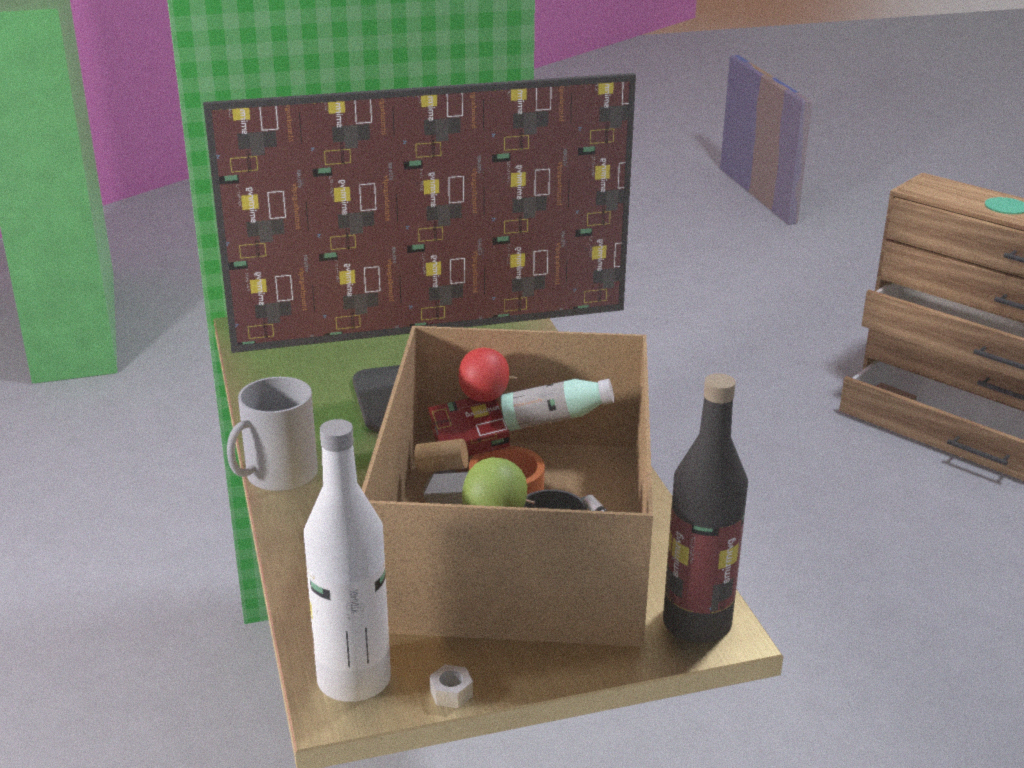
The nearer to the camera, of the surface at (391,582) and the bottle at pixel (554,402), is the surface at (391,582).
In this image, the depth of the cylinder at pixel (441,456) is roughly 1.56 meters.
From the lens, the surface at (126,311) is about 3.49 meters away.
